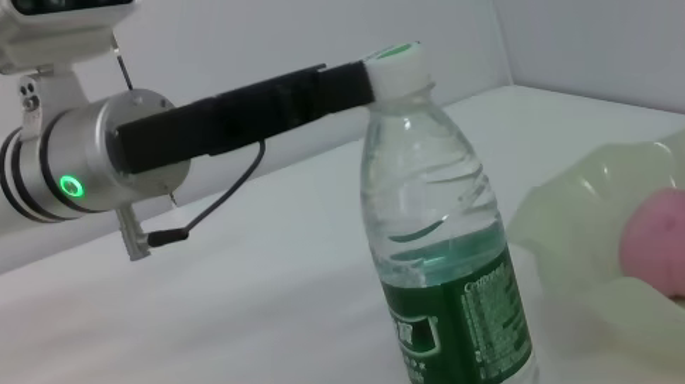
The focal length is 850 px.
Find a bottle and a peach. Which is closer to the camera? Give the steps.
Bottle: pixel (452, 288), depth ≈ 36.0 cm
Peach: pixel (682, 243), depth ≈ 44.2 cm
Depths: 36.0 < 44.2
Closer to the camera: bottle
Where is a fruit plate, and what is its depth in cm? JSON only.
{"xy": [584, 232], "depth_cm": 49.8}
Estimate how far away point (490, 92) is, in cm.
101.4
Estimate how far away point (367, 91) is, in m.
0.352
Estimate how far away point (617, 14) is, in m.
0.793
